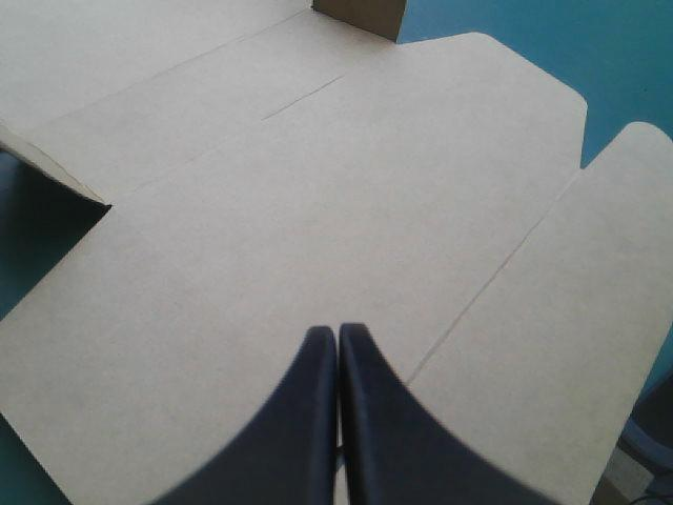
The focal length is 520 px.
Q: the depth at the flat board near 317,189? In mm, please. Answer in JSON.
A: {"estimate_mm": 341}
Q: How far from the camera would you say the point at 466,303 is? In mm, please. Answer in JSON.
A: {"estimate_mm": 306}
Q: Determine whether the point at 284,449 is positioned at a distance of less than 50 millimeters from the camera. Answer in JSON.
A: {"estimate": false}
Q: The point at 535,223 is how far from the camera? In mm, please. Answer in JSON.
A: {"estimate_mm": 353}
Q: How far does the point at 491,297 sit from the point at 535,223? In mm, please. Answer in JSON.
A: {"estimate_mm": 74}
